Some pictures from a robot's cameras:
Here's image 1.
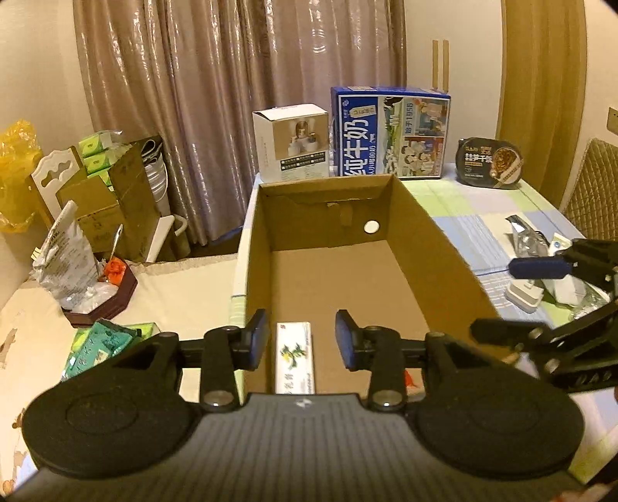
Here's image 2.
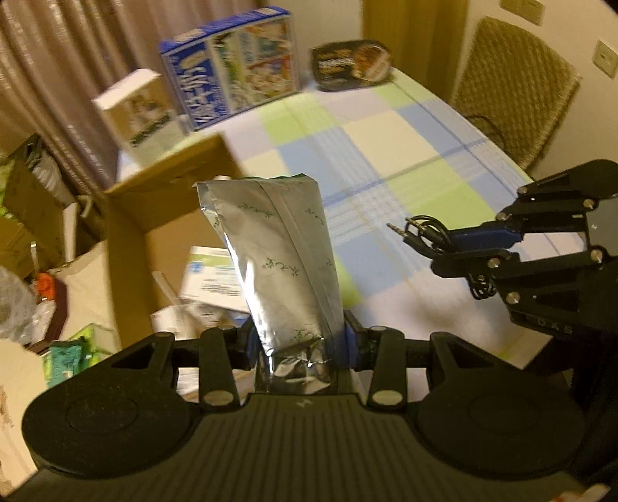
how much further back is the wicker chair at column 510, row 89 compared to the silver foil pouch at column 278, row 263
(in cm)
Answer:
57.0
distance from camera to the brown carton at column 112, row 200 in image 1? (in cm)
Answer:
86.2
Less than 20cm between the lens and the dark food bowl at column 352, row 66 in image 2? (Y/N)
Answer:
N
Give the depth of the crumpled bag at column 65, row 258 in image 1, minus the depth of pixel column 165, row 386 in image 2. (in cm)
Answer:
65.6
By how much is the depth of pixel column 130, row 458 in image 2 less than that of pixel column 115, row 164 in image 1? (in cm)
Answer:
83.4
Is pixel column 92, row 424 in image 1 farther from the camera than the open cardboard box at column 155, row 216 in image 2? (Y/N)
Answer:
N
